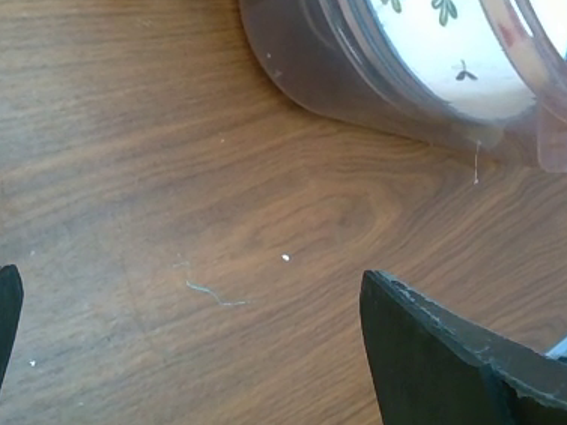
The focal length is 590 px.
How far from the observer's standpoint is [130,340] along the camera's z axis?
0.273 meters

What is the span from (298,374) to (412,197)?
0.153 m

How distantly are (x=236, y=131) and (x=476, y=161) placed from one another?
0.781 ft

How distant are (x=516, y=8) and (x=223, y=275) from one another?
0.186m

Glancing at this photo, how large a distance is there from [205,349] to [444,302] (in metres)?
0.213

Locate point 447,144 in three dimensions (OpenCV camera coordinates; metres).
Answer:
(0.115, -0.048, 0.427)

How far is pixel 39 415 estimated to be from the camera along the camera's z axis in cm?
24.3

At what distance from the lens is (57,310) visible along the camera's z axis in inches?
9.81

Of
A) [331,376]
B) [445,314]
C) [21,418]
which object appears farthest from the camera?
[331,376]

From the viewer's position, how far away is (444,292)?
0.444m

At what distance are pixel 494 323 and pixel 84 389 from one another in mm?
345

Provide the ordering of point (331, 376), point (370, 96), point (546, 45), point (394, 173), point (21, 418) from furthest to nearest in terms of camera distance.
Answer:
point (394, 173) > point (331, 376) > point (370, 96) > point (21, 418) > point (546, 45)

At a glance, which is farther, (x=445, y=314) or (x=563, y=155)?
(x=563, y=155)

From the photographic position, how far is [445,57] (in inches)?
13.02

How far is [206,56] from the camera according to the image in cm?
30.6

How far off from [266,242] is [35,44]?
0.524ft

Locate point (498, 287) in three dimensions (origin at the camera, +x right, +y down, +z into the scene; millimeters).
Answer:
(172, 60, 496)

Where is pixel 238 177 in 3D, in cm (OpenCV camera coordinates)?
(-2.5, -1.9, 31.8)

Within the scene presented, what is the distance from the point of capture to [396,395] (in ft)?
0.410

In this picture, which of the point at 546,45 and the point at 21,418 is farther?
the point at 21,418

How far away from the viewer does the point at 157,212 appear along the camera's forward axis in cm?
28.4

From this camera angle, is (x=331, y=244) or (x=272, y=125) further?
(x=331, y=244)

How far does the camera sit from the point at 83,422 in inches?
10.09
